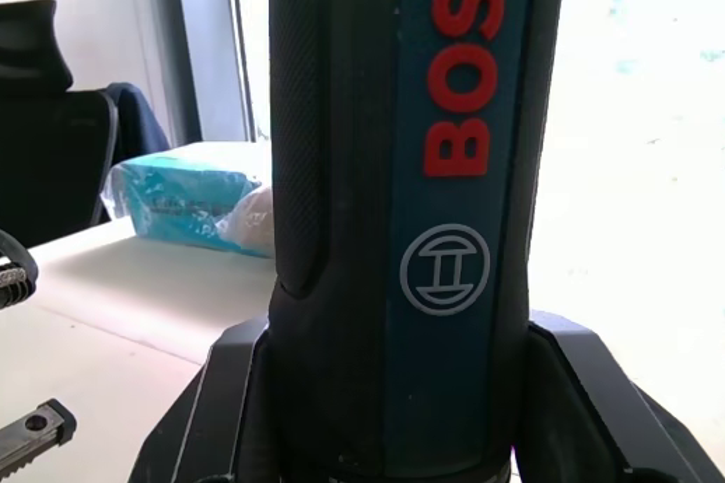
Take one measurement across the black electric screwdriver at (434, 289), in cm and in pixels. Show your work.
Real span ≈ 3.3 cm
Endpoints: (276, 289), (527, 290)
Span in pixels = √((527 - 276)² + (290 - 289)²) = 251 px
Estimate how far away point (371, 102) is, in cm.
6.0
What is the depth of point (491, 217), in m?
0.07
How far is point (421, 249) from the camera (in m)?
0.06
